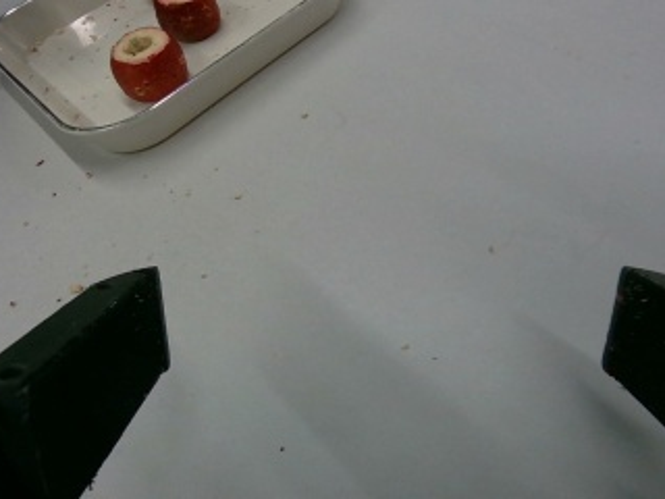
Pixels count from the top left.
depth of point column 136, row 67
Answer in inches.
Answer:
~7.2 in
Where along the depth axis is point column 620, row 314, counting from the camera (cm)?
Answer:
~8.1 cm
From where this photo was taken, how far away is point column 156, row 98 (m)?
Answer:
~0.193 m
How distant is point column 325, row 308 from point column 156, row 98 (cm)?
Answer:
~12.7 cm
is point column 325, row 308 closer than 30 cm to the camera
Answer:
yes
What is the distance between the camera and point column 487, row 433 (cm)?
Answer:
~10.3 cm
